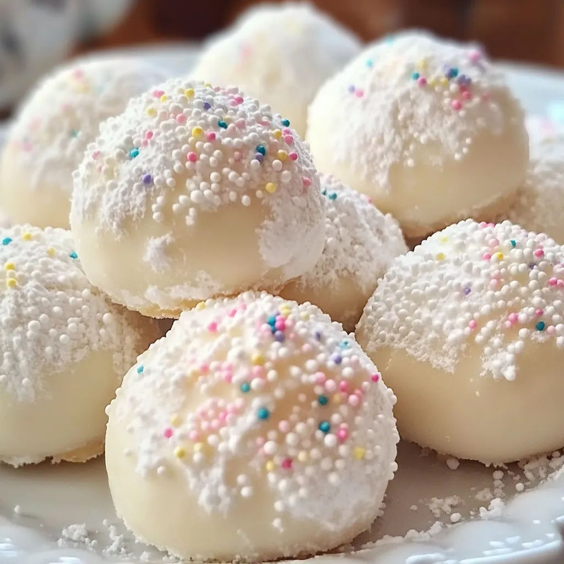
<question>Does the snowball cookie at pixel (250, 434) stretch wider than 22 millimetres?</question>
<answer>Yes.</answer>
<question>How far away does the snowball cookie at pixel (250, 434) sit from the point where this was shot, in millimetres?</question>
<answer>Looks like 158 millimetres.</answer>
